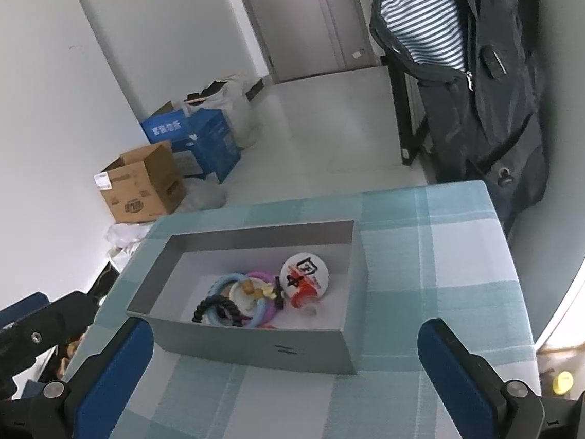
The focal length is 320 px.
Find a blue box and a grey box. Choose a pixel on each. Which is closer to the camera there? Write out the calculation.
Blue box: at (205, 149), depth ~ 126.6 cm
Grey box: at (325, 342), depth ~ 17.7 cm
Comparison: 17.7 < 126.6
Closer: grey box
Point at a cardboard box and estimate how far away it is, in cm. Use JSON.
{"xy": [142, 186], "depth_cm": 95.5}
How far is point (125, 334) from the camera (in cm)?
8.7
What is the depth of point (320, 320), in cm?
24.4
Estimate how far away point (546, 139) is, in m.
0.288
